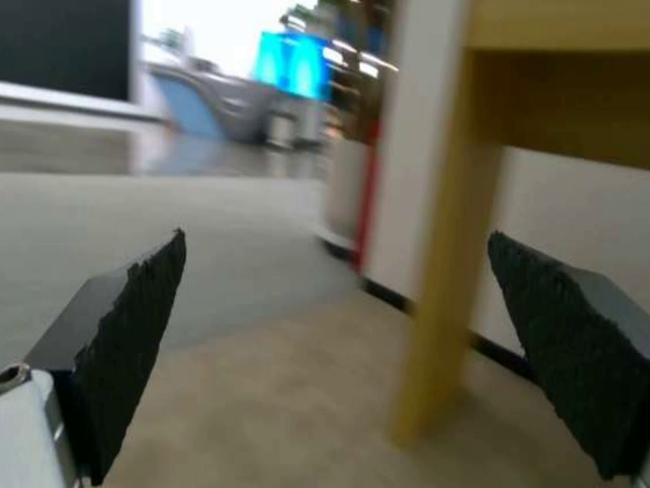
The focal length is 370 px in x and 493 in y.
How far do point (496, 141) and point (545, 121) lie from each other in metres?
0.165

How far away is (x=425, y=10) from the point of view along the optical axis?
152.8cm

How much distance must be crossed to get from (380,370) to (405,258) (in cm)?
53.8

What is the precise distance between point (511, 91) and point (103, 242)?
1648 mm

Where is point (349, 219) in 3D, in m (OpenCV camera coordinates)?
(0.133, -0.105, 2.067)

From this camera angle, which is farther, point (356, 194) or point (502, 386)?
point (356, 194)

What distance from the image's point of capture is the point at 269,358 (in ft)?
3.704

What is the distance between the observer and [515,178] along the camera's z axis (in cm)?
132.9

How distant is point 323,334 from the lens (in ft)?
4.333

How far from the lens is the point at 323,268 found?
1934mm

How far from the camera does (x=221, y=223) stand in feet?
7.608

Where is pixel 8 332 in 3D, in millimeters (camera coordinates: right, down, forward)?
(-875, 184, 983)

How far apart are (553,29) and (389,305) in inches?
44.26

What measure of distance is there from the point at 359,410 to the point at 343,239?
1.157 m

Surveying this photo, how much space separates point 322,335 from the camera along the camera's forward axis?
1.319m

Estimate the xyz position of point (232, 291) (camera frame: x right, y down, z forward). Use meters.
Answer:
(-0.374, 0.143, 1.485)

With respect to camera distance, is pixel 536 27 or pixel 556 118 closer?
pixel 536 27

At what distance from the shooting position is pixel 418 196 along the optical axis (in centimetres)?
157.8

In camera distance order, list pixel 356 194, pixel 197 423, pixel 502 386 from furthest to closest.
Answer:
pixel 356 194, pixel 502 386, pixel 197 423

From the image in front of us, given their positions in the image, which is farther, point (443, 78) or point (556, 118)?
point (443, 78)

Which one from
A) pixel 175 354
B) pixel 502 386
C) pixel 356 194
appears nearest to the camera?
pixel 175 354

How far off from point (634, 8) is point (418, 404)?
0.701 metres

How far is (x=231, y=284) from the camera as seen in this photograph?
60.76 inches
